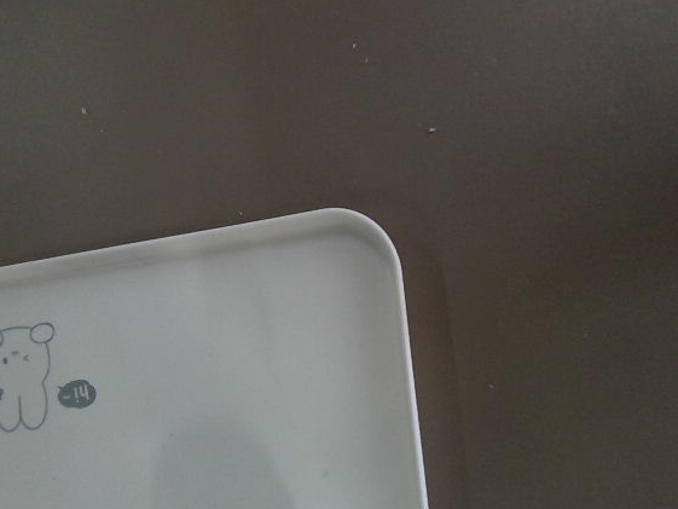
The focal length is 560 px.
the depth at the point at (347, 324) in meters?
0.274 m.
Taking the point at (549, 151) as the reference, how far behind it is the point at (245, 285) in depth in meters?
0.047 m.
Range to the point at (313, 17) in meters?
0.295 m.
